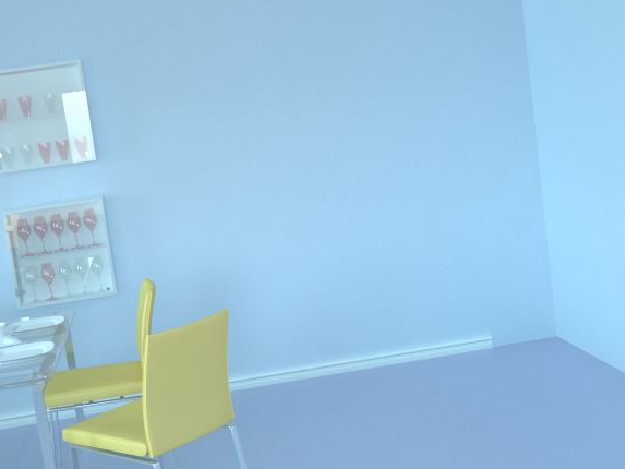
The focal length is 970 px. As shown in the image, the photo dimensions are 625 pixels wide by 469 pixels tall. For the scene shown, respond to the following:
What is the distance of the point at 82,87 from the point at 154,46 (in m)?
0.41

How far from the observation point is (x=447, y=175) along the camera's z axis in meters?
4.75

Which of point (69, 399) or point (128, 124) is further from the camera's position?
point (128, 124)

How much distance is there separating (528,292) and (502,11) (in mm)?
1372

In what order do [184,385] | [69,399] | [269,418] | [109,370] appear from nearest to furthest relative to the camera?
[184,385]
[69,399]
[109,370]
[269,418]

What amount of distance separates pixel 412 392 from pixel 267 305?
0.83 metres

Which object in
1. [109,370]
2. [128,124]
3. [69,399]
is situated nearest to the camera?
[69,399]

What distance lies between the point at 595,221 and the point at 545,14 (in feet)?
3.18

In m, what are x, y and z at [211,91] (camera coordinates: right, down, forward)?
(-0.47, -0.67, 4.50)

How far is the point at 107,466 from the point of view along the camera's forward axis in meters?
3.77

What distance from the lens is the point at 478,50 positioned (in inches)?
186

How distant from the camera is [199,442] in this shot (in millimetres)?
3929

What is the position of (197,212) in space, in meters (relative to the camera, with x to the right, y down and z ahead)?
(-0.54, -0.11, 4.54)

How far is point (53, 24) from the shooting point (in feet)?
14.2

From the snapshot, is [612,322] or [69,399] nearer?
[69,399]

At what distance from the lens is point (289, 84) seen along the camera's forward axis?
4.57 metres

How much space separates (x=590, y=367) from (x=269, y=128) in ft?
5.88

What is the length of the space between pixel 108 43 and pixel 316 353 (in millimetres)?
1776

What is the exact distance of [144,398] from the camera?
2.77 m

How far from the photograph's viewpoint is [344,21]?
458 centimetres

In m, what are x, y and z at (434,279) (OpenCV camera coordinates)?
(0.59, 0.22, 4.79)

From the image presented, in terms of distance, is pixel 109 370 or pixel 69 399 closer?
pixel 69 399

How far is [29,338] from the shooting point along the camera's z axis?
347 centimetres
